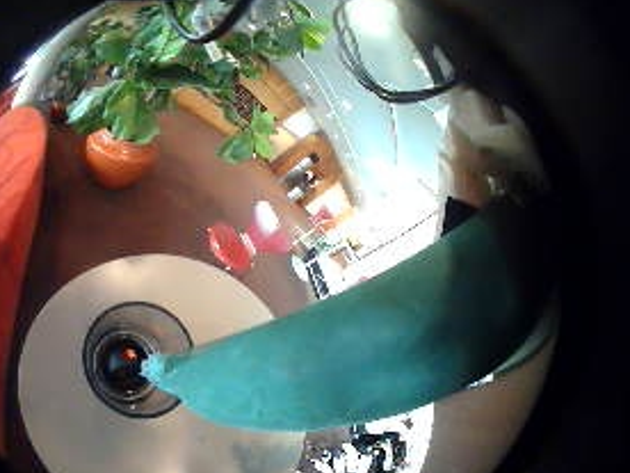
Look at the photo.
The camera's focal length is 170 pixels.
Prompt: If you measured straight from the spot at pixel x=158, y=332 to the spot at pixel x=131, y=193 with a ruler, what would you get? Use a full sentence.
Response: The spot at pixel x=158, y=332 and the spot at pixel x=131, y=193 sit about 1.73 metres from each other.

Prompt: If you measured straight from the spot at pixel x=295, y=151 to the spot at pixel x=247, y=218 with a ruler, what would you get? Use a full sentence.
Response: The spot at pixel x=295, y=151 and the spot at pixel x=247, y=218 sit about 4.45 metres from each other.

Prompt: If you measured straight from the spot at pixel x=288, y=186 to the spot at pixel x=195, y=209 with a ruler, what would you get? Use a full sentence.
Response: The spot at pixel x=288, y=186 and the spot at pixel x=195, y=209 sit about 4.85 metres from each other.

